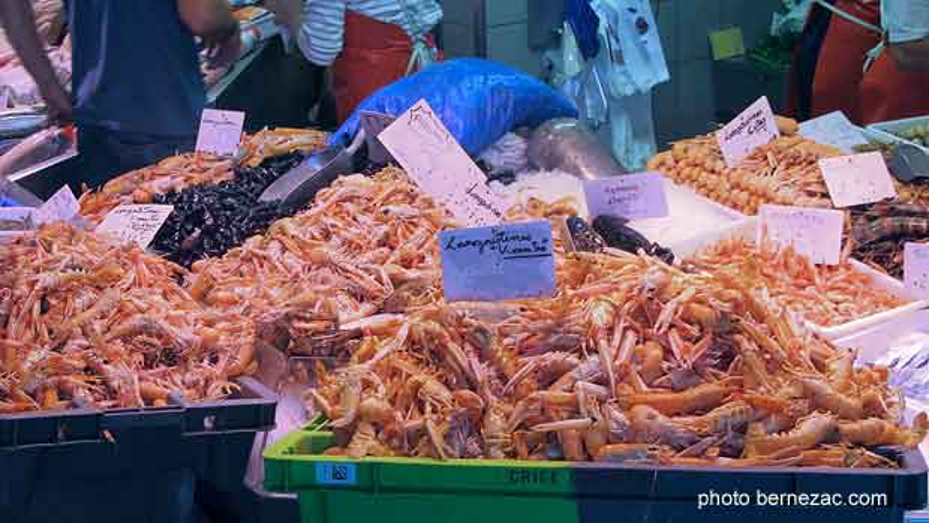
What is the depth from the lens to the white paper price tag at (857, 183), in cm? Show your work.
Opposite edges: (825, 184), (890, 173)
Physical size across the view ≈ 19.4 cm
Size in pixels = √((890 - 825)² + (184 - 173)²) = 66 px
Focal length ≈ 1110 px
Depth = focal length · physical size / size in pixels = 1110 · 19.4 / 66 = 326.3 cm
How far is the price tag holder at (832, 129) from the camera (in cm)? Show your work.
Opposite edges: (806, 120), (867, 143)
Physical size across the view ≈ 23.4 cm
Size in pixels = √((867 - 806)² + (143 - 120)²) = 65 px
Depth = focal length · physical size / size in pixels = 1110 · 23.4 / 65 = 399.6 cm
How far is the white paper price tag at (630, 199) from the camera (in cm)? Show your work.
Opposite edges: (585, 202), (666, 192)
Physical size across the view ≈ 21.7 cm
Size in pixels = √((666 - 585)² + (202 - 192)²) = 82 px
Depth = focal length · physical size / size in pixels = 1110 · 21.7 / 82 = 293.7 cm
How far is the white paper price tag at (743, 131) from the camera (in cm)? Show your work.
Opposite edges: (720, 151), (773, 113)
Physical size across the view ≈ 21.9 cm
Size in pixels = √((773 - 720)² + (151 - 113)²) = 65 px
Depth = focal length · physical size / size in pixels = 1110 · 21.9 / 65 = 374.0 cm
